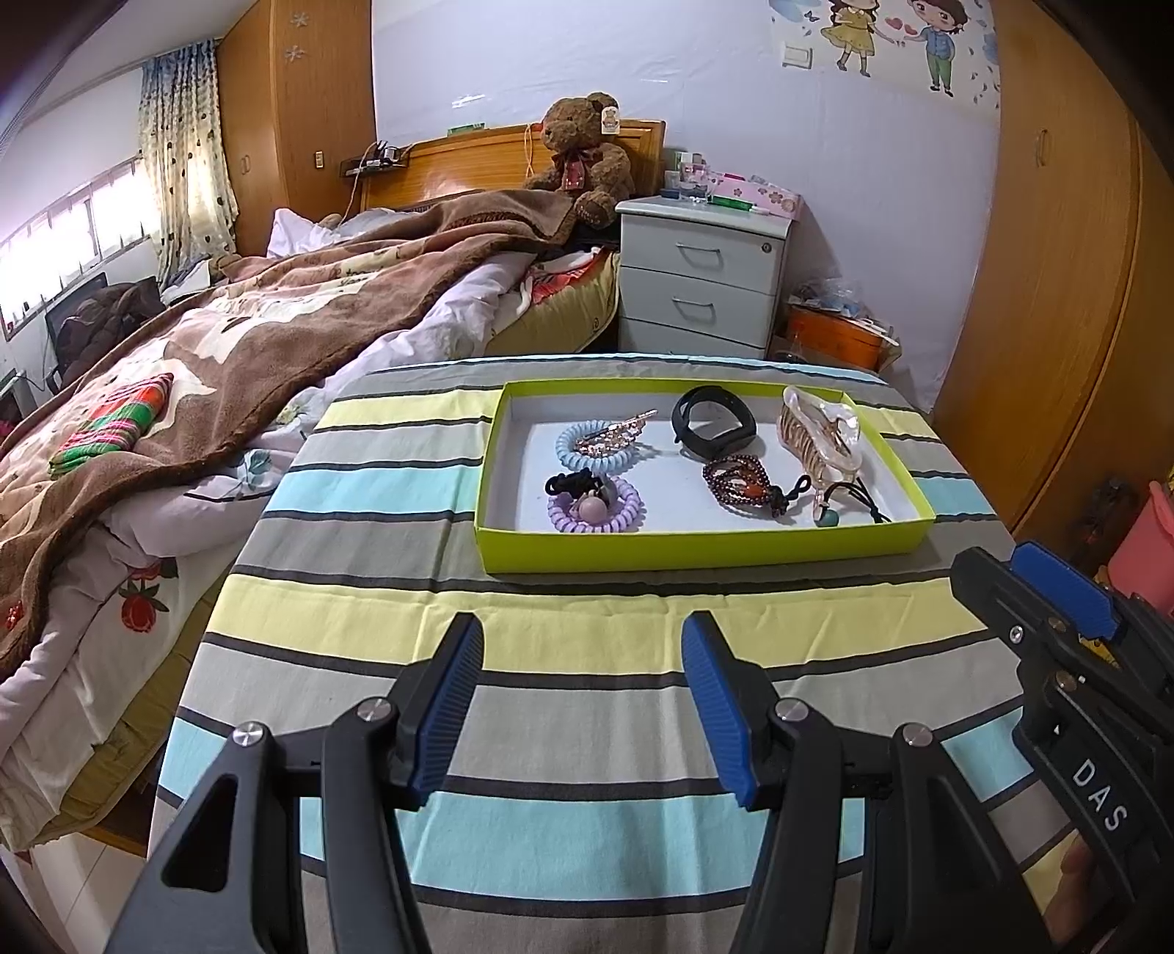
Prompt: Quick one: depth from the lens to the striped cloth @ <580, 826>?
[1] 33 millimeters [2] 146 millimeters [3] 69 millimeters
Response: 2

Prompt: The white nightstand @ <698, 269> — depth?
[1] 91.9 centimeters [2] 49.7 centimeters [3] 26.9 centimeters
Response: 1

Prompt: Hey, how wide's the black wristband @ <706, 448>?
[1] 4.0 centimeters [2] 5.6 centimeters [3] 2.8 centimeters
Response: 2

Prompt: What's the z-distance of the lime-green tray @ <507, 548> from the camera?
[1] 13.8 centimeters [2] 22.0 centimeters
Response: 2

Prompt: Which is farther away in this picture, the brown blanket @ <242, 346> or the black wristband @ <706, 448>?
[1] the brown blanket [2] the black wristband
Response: 1

